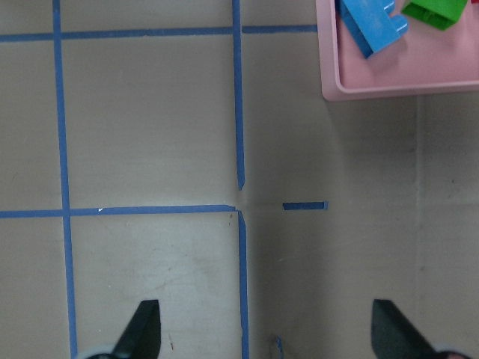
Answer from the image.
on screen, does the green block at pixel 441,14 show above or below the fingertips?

In the shot, the green block at pixel 441,14 is above the fingertips.

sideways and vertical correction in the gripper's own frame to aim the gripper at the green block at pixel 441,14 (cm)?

It's 23.6 cm right and 23.3 cm up in the gripper's frame.

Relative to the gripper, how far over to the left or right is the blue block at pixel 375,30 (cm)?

It's 15.1 cm right.

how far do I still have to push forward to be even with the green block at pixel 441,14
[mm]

Close to 301 mm.

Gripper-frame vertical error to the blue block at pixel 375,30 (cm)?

The up/down offset of the blue block at pixel 375,30 from the tool axis, in gripper coordinates, is 21.2 cm up.

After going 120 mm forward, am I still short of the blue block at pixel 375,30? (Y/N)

Y

